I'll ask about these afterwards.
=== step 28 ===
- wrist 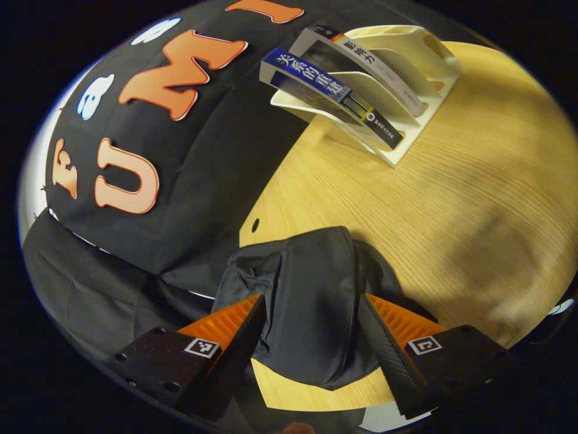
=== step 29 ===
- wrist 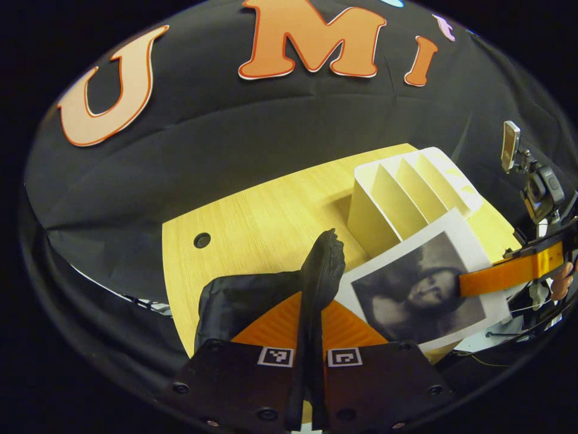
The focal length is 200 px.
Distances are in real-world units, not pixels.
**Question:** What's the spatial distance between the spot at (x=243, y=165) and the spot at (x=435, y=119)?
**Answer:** 82.7 centimetres

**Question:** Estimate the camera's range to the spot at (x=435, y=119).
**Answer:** 55.2 centimetres

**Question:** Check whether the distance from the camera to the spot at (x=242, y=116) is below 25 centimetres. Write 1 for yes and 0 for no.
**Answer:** 0

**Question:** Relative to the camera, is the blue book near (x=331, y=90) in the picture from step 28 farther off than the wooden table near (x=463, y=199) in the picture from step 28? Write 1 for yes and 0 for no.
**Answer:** 1

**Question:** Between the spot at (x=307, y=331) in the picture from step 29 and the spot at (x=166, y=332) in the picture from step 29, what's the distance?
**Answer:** 87.0 centimetres

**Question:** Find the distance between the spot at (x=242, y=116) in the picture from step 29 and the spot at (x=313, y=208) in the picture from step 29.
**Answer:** 33.9 centimetres

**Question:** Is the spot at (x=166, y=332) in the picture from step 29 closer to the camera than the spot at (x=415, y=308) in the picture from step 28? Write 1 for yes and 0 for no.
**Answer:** 0

